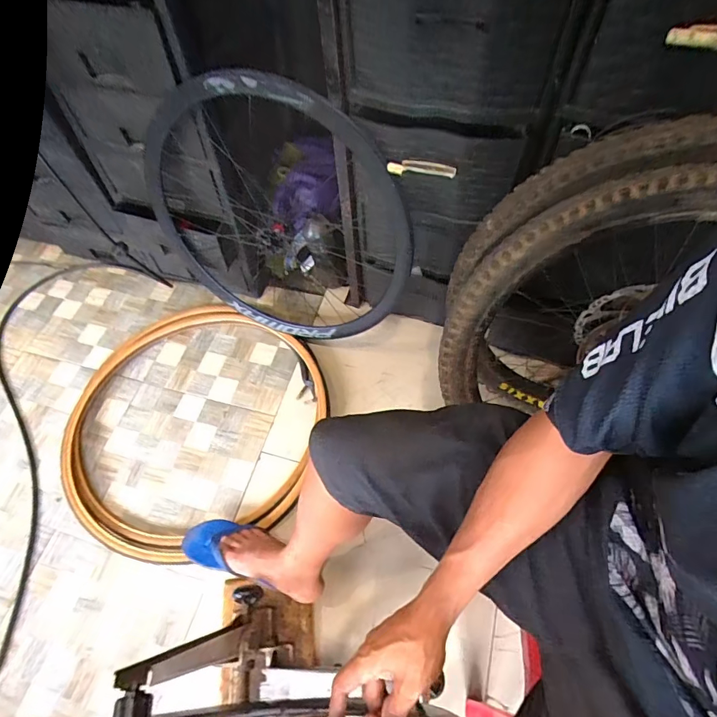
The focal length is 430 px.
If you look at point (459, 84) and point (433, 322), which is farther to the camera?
point (433, 322)

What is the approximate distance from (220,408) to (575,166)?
952mm

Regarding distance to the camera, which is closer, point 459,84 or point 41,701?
point 459,84

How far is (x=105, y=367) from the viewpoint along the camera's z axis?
122.2 centimetres

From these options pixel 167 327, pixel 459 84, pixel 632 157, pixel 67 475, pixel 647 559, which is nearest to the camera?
pixel 647 559

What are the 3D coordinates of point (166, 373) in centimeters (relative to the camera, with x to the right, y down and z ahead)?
(-54.1, 4.1, 121.7)

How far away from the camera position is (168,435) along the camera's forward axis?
3.683ft

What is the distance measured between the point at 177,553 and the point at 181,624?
0.140 meters

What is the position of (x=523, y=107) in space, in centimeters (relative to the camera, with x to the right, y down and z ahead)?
(26.3, -40.2, 69.0)

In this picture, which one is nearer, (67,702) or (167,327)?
(67,702)

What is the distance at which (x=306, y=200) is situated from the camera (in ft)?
3.571

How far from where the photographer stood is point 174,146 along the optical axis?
0.900 m

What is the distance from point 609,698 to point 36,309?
1600mm

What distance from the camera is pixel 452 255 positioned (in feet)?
3.257

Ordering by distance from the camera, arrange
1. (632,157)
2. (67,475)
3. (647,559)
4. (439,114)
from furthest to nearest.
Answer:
1. (67,475)
2. (439,114)
3. (632,157)
4. (647,559)

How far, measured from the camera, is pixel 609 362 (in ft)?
1.115

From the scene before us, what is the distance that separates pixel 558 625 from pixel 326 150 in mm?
1057

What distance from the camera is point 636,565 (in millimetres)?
399

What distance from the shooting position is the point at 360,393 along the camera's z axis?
1.155 meters

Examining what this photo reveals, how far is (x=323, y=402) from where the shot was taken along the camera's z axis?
43.58 inches

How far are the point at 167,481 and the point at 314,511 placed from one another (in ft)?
1.729

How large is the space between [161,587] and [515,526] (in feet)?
2.805

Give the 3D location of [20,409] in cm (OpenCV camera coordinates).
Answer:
(-91.5, 13.7, 116.7)
